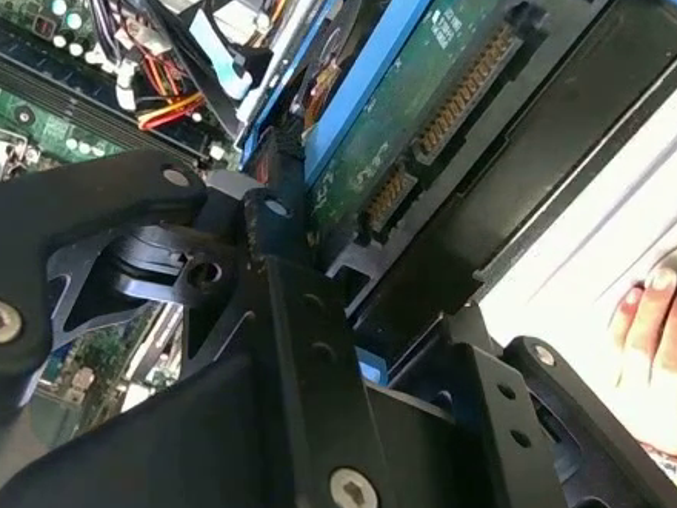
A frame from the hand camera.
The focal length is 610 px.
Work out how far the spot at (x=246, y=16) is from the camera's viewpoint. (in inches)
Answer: 12.8
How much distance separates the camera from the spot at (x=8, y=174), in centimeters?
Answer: 35.0
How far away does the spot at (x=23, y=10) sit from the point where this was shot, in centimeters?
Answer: 30.3
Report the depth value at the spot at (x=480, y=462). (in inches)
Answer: 3.2
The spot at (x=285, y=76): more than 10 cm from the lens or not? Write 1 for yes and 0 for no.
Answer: 1
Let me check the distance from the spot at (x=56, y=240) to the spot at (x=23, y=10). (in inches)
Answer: 11.3
